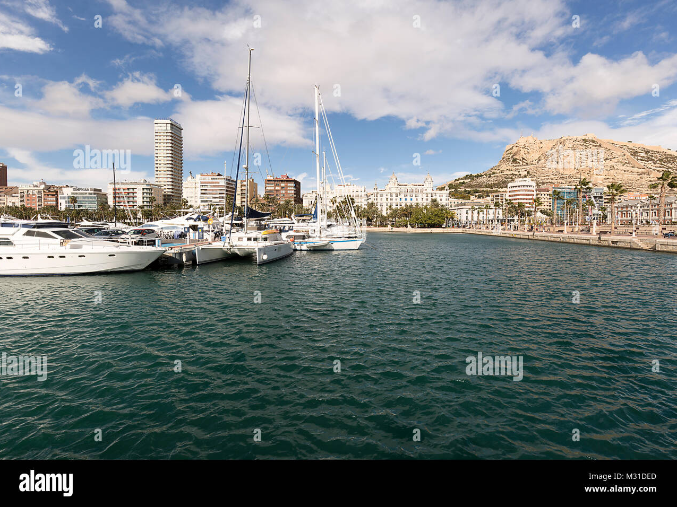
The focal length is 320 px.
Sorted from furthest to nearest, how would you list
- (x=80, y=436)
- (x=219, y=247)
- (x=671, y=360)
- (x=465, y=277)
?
(x=219, y=247), (x=465, y=277), (x=671, y=360), (x=80, y=436)

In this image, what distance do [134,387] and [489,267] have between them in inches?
1519

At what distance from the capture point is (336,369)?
39.8ft

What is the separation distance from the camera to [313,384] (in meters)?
11.1

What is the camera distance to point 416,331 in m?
16.4

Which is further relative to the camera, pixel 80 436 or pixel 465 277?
pixel 465 277

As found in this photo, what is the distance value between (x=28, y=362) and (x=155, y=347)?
14.4 ft

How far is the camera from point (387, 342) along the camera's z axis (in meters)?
14.9

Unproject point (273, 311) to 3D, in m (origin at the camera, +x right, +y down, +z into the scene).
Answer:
(-4.13, 3.69, 20.10)

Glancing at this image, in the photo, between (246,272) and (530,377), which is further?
(246,272)

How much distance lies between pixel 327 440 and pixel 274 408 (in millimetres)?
2242

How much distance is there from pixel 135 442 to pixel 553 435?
1085cm

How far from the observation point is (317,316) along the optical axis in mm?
18948

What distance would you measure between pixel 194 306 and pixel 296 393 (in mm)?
13453

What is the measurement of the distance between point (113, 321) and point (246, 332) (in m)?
8.13

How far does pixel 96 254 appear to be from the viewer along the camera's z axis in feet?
102

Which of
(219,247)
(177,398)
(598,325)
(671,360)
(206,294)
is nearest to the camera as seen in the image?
(177,398)

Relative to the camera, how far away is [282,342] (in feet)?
48.9

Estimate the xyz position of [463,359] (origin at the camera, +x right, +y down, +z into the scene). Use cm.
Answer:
(512, 435, 1306)

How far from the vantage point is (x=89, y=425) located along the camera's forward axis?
8.73 metres

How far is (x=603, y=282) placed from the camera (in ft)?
95.6

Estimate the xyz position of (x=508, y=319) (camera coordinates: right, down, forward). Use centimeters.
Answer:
(983, 382, 1838)

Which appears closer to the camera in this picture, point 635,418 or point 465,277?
point 635,418
